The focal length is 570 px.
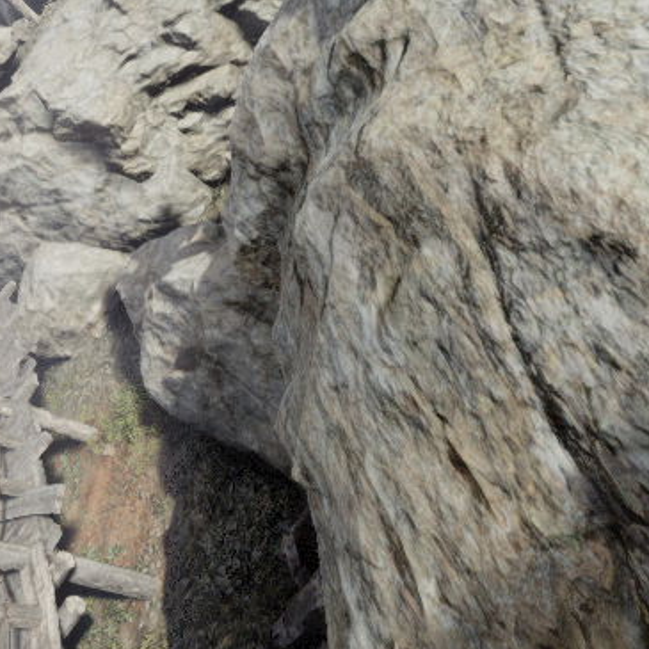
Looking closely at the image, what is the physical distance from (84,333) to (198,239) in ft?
25.9

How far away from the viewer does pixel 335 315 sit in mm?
2573

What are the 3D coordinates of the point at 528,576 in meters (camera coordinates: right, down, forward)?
(0.58, 0.72, 1.79)

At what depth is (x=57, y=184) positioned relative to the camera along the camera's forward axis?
15.3m

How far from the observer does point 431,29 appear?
2548 millimetres

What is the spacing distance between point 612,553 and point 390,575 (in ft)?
2.79

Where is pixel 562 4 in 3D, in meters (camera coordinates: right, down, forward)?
(0.89, -1.21, 2.11)

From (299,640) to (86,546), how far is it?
7.09 meters

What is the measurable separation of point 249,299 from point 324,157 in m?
5.36

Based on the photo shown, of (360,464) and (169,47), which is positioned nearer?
(360,464)

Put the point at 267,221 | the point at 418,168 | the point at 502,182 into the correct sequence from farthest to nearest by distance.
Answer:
the point at 267,221, the point at 418,168, the point at 502,182

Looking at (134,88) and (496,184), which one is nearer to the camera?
(496,184)

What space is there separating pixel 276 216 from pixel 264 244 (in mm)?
335

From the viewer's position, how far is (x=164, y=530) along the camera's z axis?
11.4 meters

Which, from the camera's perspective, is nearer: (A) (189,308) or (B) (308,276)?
(B) (308,276)

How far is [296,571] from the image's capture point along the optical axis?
8.45 m

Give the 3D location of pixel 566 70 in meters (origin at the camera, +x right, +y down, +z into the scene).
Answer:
(0.79, -0.84, 1.86)

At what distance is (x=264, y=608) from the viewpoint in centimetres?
934

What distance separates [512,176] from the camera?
1825mm

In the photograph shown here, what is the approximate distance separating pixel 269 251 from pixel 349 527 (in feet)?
8.51

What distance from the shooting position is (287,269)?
3715 millimetres

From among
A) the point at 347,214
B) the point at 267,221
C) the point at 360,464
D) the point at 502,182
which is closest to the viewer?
the point at 502,182

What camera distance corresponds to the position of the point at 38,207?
52.8 ft
